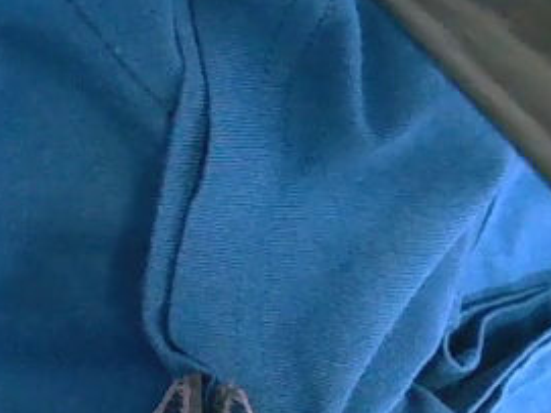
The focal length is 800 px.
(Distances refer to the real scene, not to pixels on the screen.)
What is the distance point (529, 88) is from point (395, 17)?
0.68 inches

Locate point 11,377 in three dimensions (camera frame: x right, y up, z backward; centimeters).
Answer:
(-5.2, -3.4, -15.2)

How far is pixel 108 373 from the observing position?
16.3 centimetres

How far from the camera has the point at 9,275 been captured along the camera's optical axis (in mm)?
149

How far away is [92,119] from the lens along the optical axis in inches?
5.93

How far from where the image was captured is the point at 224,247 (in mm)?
159

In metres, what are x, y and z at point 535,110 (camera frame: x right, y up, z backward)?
(0.026, 0.009, -0.082)

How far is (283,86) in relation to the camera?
0.532 feet

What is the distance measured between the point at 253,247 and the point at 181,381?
3.2 cm

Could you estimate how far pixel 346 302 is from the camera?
0.17m

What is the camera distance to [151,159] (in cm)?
15.7

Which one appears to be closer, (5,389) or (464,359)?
(5,389)

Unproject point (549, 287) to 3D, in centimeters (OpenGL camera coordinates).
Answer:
(8.5, -2.6, -24.9)

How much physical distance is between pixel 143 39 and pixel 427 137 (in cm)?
6.3

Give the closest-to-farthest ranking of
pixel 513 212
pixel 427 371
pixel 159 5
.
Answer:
pixel 159 5
pixel 427 371
pixel 513 212

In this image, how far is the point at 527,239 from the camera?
241 millimetres

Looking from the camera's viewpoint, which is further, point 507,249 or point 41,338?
point 507,249

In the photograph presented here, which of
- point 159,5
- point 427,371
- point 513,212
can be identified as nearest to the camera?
point 159,5

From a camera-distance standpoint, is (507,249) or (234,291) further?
(507,249)

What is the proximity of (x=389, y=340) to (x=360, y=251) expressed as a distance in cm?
2.8

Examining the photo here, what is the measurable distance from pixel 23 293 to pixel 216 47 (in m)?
0.06

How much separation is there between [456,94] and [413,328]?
0.05 m

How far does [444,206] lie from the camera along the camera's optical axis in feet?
0.57
